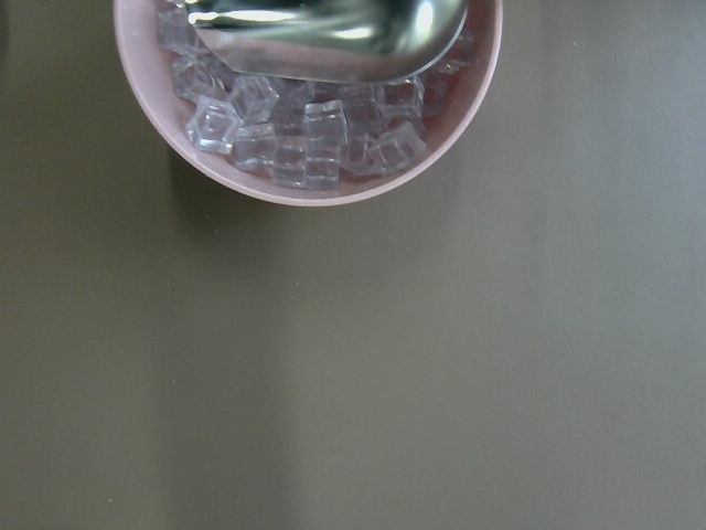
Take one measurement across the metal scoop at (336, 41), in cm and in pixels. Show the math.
True size ≈ 13.4 cm
Edges: (203, 41), (452, 41)
Size in pixels = 452 - 203 = 249 px
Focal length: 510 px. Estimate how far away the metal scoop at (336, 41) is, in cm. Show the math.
Depth = focal length * true size / size in pixels = 510 * 13.4 / 249 = 27.4 cm
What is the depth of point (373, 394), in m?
0.36
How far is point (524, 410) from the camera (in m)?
0.36
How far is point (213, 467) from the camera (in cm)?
35.7
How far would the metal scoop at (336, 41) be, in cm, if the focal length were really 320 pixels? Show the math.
Depth = focal length * true size / size in pixels = 320 * 13.4 / 249 = 17.2 cm
